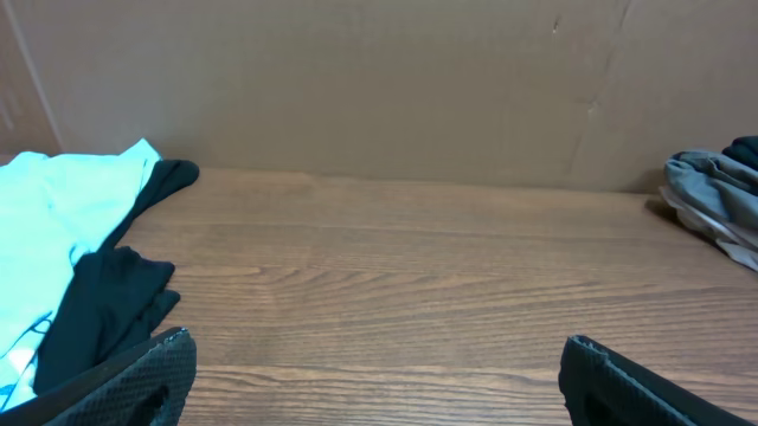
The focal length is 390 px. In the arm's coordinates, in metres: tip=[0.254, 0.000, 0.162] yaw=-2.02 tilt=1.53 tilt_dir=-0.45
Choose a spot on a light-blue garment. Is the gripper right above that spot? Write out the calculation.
Light-blue garment: pixel (59, 225)
Spot straight below the gripper: below the image
Offset right in the image ≈ -0.295 m
Offset up in the image ≈ 0.248 m
Image right, in the arm's axes = (cos(yaw), sin(yaw)) = (cos(-2.02), sin(-2.02)) = (-0.434, -0.901)
Image up, in the arm's axes = (-sin(yaw), cos(yaw)) = (0.901, -0.434)
Move = offset right · image right + offset up · image up = -0.295 · (-0.434, -0.901) + 0.248 · (0.901, -0.434) = (0.351, 0.158) m
New position = tip + move = (0.254, 0.000) + (0.351, 0.158) = (0.605, 0.158) m
Length of the move = √(0.351² + 0.158²) = 0.385 m
Lined up (within 0.02 m)? 0.385 ≥ 0.02, so no
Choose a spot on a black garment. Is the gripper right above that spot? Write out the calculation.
Black garment: pixel (107, 308)
Spot straight below the gripper: below the image
Offset right in the image ≈ -0.195 m
Offset up in the image ≈ 0.156 m
Image right, in the arm's axes = (cos(yaw), sin(yaw)) = (cos(-2.02), sin(-2.02)) = (-0.434, -0.901)
Image up, in the arm's axes = (-sin(yaw), cos(yaw)) = (0.901, -0.434)
Move = offset right · image right + offset up · image up = -0.195 · (-0.434, -0.901) + 0.156 · (0.901, -0.434) = (0.225, 0.108) m
New position = tip + move = (0.254, 0.000) + (0.225, 0.108) = (0.479, 0.108) m
Length of the move = √(0.225² + 0.108²) = 0.250 m
Lined up (within 0.02 m)? 0.250 ≥ 0.02, so no
